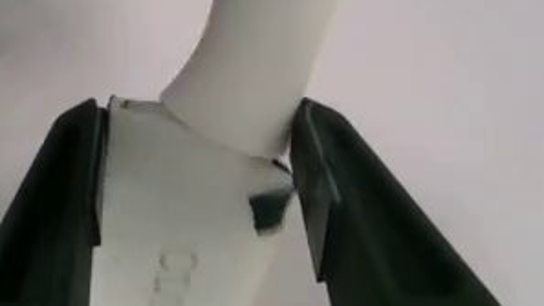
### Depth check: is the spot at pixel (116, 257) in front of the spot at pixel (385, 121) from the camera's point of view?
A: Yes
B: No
A

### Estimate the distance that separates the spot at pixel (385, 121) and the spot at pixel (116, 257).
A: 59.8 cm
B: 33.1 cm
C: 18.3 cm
C

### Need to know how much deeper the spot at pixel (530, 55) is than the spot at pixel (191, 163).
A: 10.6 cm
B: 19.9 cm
B

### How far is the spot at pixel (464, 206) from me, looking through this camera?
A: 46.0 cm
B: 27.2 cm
B

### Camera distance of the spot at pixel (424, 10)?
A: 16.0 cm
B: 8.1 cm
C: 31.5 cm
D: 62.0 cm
C

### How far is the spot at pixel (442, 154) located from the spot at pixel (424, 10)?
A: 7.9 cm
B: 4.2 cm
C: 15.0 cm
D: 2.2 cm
A

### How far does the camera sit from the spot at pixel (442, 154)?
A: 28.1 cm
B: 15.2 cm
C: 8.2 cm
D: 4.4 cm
A

